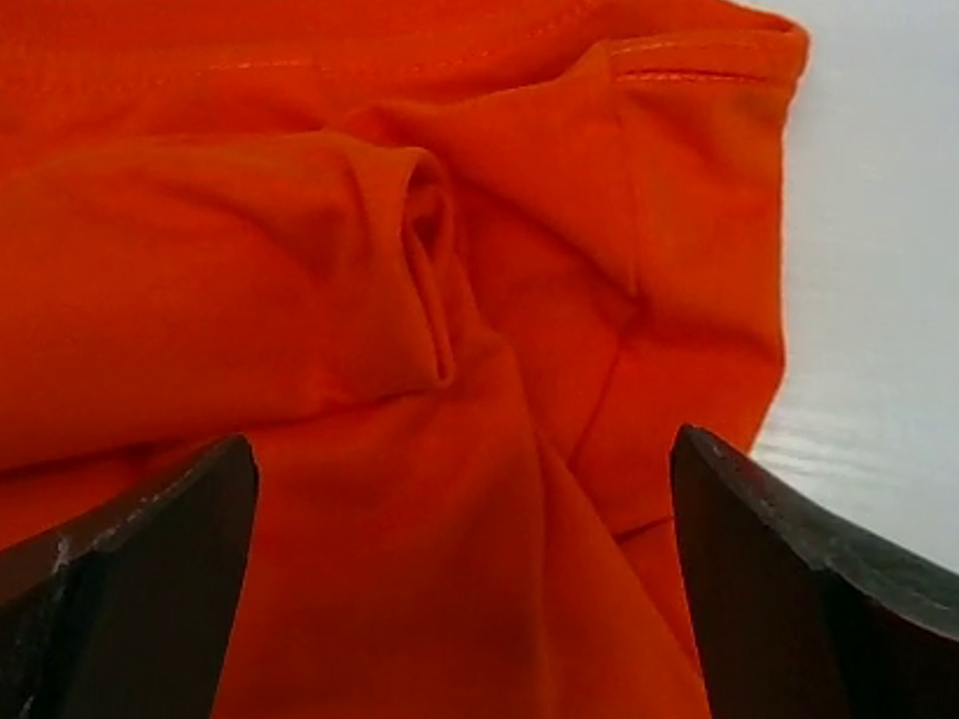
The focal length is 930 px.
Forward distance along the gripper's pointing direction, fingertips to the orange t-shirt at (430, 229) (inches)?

3 inches along the approach axis.

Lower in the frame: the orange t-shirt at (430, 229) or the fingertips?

In the frame, the fingertips appear lower than the orange t-shirt at (430, 229).

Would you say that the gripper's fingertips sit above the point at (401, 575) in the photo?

Yes.

